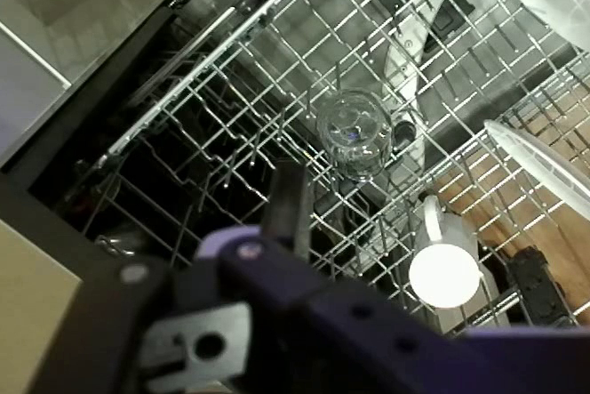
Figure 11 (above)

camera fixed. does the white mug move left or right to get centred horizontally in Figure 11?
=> left
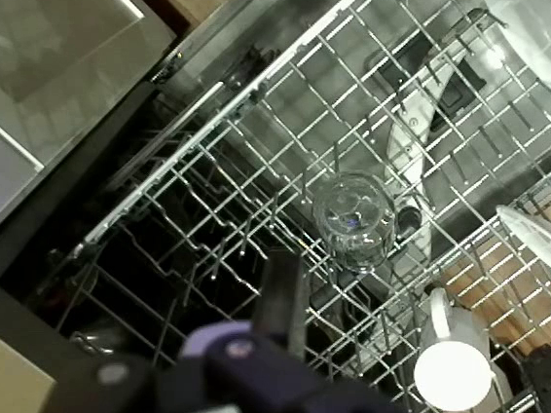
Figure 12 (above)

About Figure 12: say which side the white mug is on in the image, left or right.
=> right
